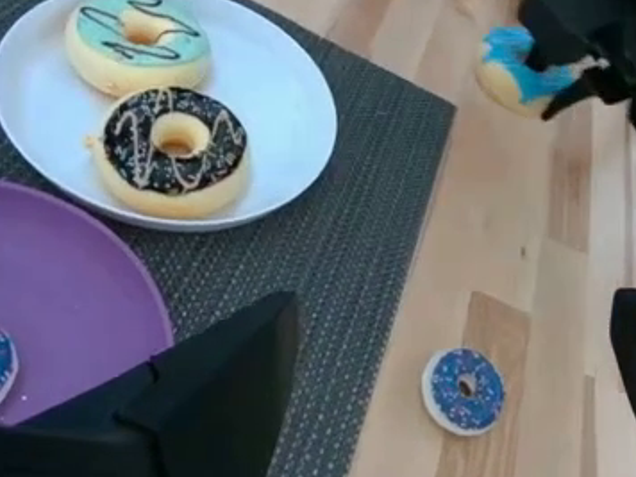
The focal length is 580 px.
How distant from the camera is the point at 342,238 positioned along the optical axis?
37.1 centimetres

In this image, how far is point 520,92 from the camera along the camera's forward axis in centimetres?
39.8

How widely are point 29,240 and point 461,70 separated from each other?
14.57 inches

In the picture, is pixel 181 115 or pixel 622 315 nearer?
pixel 622 315

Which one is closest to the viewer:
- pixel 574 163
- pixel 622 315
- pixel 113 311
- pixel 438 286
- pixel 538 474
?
pixel 622 315

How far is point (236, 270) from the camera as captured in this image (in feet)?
1.11

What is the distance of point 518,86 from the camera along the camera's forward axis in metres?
0.40

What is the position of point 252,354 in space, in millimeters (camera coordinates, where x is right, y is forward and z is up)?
(-9, 85, -16)

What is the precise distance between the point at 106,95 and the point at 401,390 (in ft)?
0.81

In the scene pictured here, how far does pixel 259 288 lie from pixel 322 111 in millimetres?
135

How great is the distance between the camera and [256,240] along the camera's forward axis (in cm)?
35.2

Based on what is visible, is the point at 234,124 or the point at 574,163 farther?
the point at 574,163

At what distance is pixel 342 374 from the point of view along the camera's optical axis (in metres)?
0.32

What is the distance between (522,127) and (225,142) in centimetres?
27.9

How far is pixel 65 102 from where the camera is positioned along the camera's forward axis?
14.04 inches

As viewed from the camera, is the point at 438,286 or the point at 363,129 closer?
the point at 438,286

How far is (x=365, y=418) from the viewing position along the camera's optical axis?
313 mm

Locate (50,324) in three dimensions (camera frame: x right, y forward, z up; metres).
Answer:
(-0.122, 0.290, -0.039)

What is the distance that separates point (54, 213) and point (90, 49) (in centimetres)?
10.9

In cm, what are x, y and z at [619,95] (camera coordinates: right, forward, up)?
(19.5, 34.8, 9.3)

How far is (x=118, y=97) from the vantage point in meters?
0.36

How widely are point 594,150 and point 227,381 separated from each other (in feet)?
1.68

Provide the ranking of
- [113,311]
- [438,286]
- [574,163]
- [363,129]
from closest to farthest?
1. [113,311]
2. [438,286]
3. [363,129]
4. [574,163]
